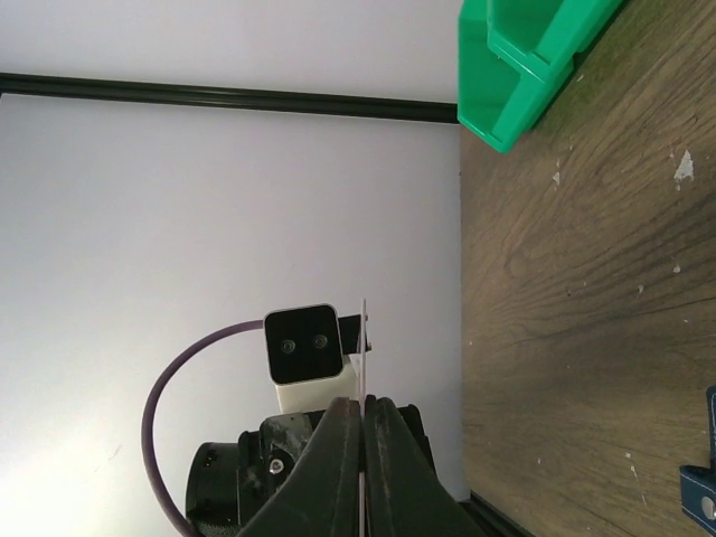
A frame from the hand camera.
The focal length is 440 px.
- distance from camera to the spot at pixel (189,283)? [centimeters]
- 78.1 centimetres
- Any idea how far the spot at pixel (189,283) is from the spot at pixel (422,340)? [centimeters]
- 42.8 centimetres
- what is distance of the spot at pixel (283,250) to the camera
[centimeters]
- 81.0 centimetres
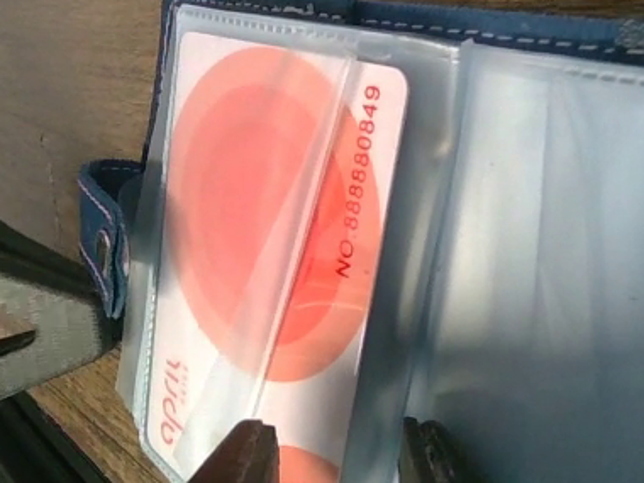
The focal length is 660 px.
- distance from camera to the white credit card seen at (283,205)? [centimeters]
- 10.2 centimetres
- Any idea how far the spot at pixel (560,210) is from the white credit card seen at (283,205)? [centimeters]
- 4.2 centimetres
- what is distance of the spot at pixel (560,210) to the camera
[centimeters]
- 7.7 centimetres
